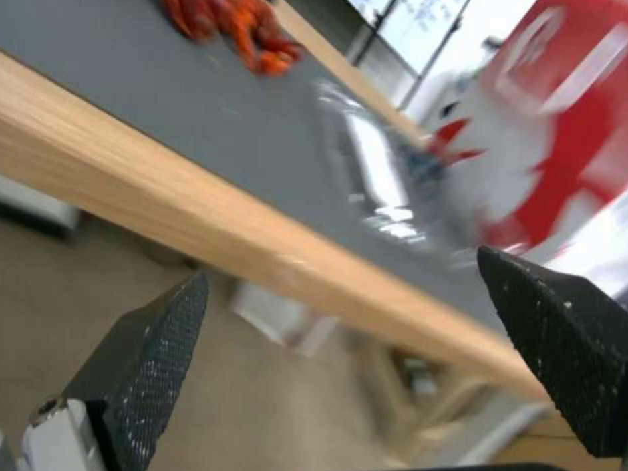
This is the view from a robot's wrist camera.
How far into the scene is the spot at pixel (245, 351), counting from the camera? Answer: ~1145 mm
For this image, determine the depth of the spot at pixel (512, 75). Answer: ~496 mm
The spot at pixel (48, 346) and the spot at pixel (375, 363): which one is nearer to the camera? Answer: the spot at pixel (48, 346)
